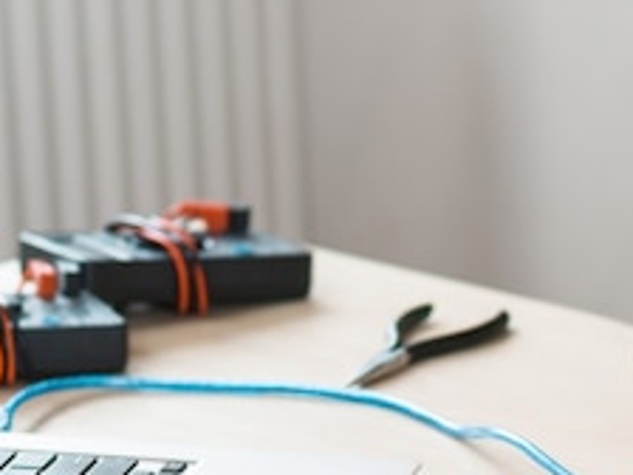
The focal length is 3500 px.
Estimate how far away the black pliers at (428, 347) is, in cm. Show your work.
Edge pixels: (347, 384), (509, 325)
Real size across the view ≈ 8.9 cm
Size in pixels = √((509 - 347)² + (384 - 325)²) = 172 px
Distance = focal length · real size / size in pixels = 3500 · 8.9 / 172 = 181.1 cm
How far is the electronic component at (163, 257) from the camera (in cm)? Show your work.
Edge pixels: (18, 241), (309, 290)
Real size across the view ≈ 15.9 cm
Size in pixels = √((309 - 18)² + (290 - 241)²) = 295 px
Distance = focal length · real size / size in pixels = 3500 · 15.9 / 295 = 188.6 cm
